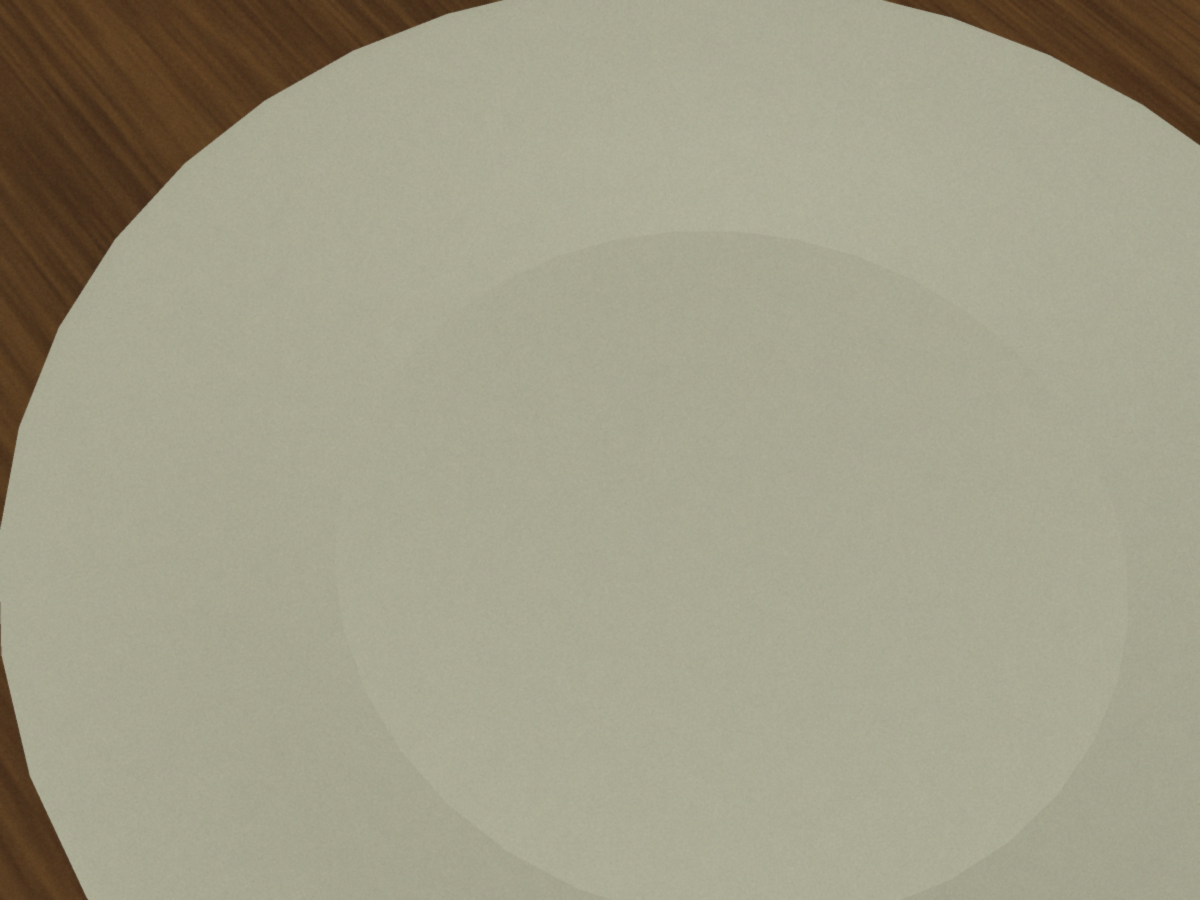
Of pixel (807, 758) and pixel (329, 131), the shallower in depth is pixel (807, 758).
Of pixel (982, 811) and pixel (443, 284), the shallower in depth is pixel (982, 811).
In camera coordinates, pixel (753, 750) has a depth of 27.0 cm.
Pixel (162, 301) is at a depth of 29.5 cm.
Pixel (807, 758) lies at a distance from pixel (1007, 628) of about 4.3 cm.
